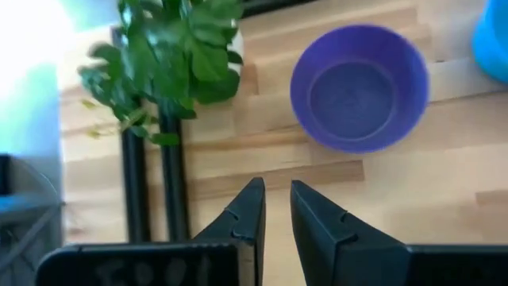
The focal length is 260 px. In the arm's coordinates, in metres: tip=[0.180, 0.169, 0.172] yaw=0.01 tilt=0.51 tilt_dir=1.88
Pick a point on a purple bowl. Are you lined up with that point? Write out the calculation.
Purple bowl: pixel (359, 88)
Spot straight below the gripper: (292, 184)
Error right in the picture ≈ 0.072 m
Error up in the picture ≈ 0.099 m
Picture right, in the arm's axes = (cos(yaw), sin(yaw)) = (cos(0.01), sin(0.01)) = (1.000, 0.010)
Picture up, in the arm's axes = (-sin(yaw), cos(yaw)) = (-0.010, 1.000)
Move = error right × picture right + error up × picture up = 0.072 × (1.000, 0.010) + 0.099 × (-0.010, 1.000) = (0.071, 0.100) m
New position = tip + move = (0.180, 0.169) + (0.071, 0.100) = (0.251, 0.269) m
Length of the move = √(0.071² + 0.100²) = 0.123 m
Lined up (within 0.02 m)? 0.123 ≥ 0.02, so no
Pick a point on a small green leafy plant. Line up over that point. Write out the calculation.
Small green leafy plant: pixel (167, 63)
Spot straight below the gripper: (292, 184)
Error right in the picture ≈ -0.081 m
Error up in the picture ≈ 0.085 m
Picture right, in the arm's axes = (cos(yaw), sin(yaw)) = (cos(0.01), sin(0.01)) = (1.000, 0.010)
Picture up, in the arm's axes = (-sin(yaw), cos(yaw)) = (-0.010, 1.000)
Move = error right × picture right + error up × picture up = -0.081 × (1.000, 0.010) + 0.085 × (-0.010, 1.000) = (-0.082, 0.084) m
New position = tip + move = (0.180, 0.169) + (-0.082, 0.084) = (0.098, 0.253) m
Length of the move = √((-0.082)² + 0.084²) = 0.117 m
Already lined up (within 0.02 m)? 0.117 ≥ 0.02, so no
